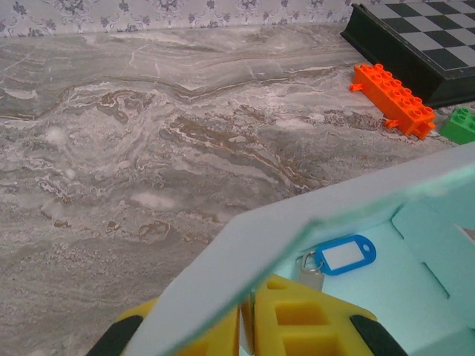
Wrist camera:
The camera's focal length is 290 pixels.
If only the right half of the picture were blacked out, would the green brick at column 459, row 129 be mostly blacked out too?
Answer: Yes
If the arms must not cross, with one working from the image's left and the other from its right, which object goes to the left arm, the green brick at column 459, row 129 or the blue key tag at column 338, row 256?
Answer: The blue key tag
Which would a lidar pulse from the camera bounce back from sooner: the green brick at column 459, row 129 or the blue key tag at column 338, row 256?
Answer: The blue key tag
